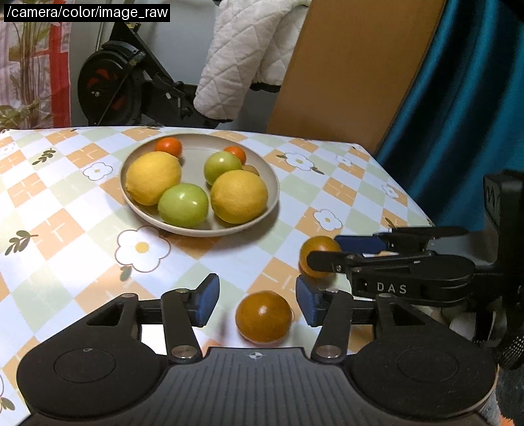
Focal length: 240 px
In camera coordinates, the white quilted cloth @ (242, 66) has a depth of 629 millimeters.
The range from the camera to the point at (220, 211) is 241 millimeters.
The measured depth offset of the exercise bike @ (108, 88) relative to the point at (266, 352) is 832 millimeters.
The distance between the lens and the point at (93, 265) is 190 millimeters.
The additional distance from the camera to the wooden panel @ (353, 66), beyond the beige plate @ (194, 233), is 260 millimeters.
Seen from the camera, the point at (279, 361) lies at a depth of 58 millimeters.
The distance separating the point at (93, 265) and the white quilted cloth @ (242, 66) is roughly 681 millimeters.
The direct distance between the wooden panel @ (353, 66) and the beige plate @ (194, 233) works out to 557 millimeters.
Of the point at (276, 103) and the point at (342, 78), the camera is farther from the point at (276, 103).
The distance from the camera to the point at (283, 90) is 570 millimeters.
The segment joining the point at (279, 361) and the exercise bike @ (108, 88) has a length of 1294 millimeters.
